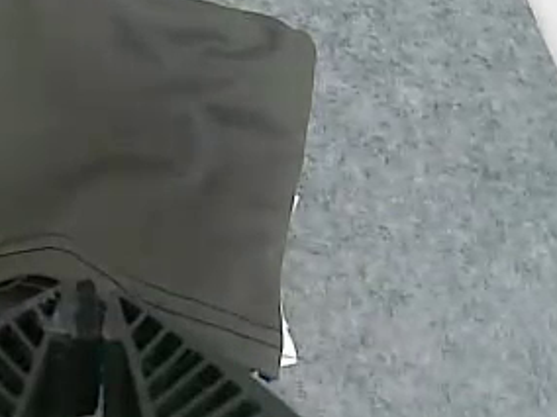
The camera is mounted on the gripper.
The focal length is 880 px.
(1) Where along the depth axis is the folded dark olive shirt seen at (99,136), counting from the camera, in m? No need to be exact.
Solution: About 0.34m from the camera.
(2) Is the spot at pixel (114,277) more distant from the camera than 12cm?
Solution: Yes
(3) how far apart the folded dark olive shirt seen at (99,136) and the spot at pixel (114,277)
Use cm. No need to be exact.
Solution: Estimated: 7cm.
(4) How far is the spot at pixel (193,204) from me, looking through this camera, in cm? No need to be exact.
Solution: Roughly 34cm.
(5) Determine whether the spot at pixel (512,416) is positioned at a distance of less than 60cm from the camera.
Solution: Yes
